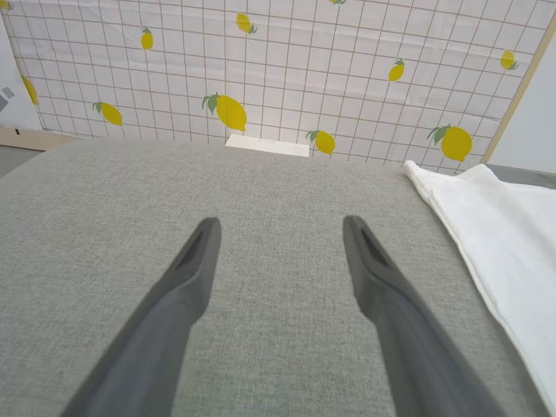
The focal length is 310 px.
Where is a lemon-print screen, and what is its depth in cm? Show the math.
Pixel: (276, 51)
Endpoints: (30, 81), (527, 81)
Size in the image = 527 − 30 = 497 px
Physical size ≈ 126.3 cm
Distance from the camera = focal length × physical size ÷ size in the image = 310 × 126.3 ÷ 497 = 78.8 cm
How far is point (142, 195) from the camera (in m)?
0.263
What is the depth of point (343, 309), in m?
0.176
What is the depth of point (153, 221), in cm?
23.4
